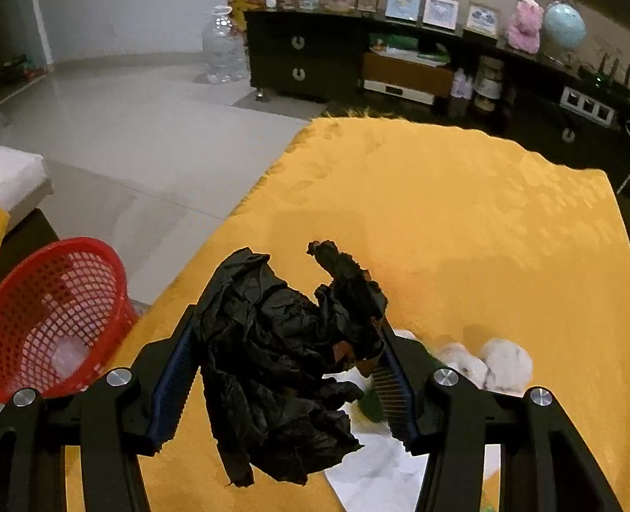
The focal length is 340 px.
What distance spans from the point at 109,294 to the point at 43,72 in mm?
3824

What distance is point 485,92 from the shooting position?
1.172 metres

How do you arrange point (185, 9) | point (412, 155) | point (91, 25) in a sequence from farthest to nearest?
1. point (91, 25)
2. point (185, 9)
3. point (412, 155)

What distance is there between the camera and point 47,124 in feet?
4.855

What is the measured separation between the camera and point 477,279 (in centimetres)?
31.9

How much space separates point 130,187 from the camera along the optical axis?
1.031 metres

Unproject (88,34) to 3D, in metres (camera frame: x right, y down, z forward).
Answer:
(-1.884, -1.851, 1.951)

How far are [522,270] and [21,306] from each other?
0.583m

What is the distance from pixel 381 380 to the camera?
0.094 m

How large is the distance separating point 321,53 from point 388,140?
93.7 cm

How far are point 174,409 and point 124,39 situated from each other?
2845 millimetres

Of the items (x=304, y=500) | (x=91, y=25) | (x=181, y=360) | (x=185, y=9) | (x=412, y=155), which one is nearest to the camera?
(x=181, y=360)

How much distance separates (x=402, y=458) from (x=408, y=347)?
150 mm

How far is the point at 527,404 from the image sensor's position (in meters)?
0.064

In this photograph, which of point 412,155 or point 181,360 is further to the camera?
point 412,155

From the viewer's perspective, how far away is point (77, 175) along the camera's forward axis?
1.099 m

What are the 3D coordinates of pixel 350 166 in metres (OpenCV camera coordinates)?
(0.048, -0.116, 0.434)

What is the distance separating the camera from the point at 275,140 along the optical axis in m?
1.218

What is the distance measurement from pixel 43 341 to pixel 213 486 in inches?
12.30

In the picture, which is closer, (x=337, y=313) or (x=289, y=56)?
(x=337, y=313)

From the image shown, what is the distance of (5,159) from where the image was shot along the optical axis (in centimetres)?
41.6

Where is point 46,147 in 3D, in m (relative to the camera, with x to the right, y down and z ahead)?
(-1.370, -0.535, 1.287)

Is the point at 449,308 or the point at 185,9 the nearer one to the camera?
the point at 449,308
